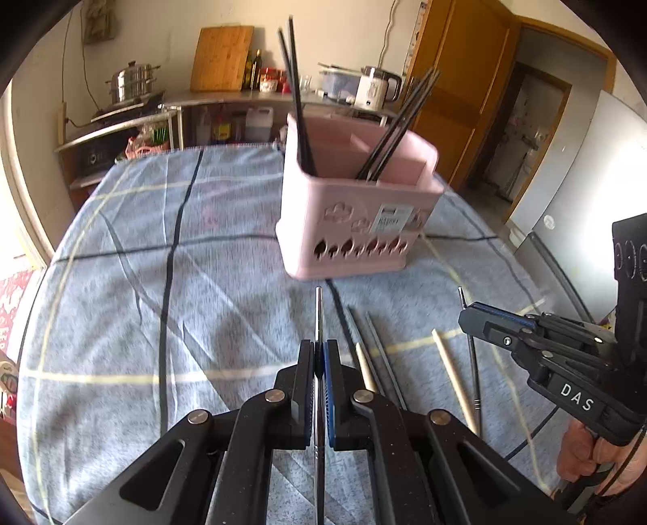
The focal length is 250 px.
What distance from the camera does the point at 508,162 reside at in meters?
2.518

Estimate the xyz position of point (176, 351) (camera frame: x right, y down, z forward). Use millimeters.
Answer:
(-118, 57, 174)

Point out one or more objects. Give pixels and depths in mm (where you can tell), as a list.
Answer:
- cloth-covered table (121,283): 198 mm
- pink chopstick basket (356,218): 212 mm
- metal chopstick (319,311)
- white appliance (586,182)

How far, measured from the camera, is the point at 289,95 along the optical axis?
1.014 m

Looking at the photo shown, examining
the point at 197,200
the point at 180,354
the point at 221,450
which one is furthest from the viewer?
the point at 197,200

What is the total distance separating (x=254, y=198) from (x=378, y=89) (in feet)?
3.535

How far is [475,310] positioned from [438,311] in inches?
4.63

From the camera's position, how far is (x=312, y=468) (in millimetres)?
140

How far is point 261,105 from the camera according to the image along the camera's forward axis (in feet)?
3.731

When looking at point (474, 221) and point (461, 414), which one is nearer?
point (461, 414)

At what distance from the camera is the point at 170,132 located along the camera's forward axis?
2.673 ft

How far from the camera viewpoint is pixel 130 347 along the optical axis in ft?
0.538

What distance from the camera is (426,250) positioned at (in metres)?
0.320

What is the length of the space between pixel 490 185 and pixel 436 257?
11.638ft

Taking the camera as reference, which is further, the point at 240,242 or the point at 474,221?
the point at 474,221

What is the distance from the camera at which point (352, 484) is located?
135 mm

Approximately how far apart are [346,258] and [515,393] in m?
0.253

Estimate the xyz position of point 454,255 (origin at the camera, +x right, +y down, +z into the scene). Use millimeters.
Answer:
(196, -40, 327)
